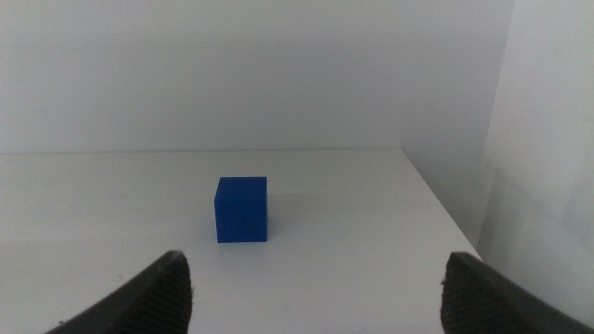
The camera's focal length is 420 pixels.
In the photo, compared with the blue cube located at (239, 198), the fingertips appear lower.
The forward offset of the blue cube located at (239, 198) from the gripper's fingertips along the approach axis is 27.1 centimeters.
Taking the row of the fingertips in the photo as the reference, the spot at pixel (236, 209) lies above it.
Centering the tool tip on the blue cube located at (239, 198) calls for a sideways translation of 6.1 centimeters to the left.
